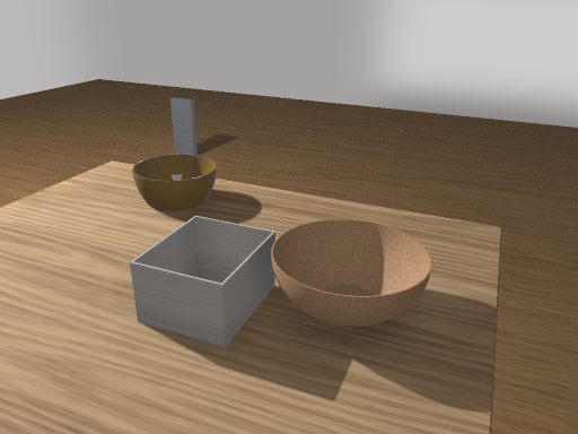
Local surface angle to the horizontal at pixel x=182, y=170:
74°
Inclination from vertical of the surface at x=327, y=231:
10°
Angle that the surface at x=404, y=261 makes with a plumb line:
27°
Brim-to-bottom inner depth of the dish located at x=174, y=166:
58 mm
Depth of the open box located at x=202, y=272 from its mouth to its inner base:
76 mm
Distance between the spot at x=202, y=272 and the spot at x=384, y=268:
241 mm
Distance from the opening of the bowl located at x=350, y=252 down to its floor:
71 mm
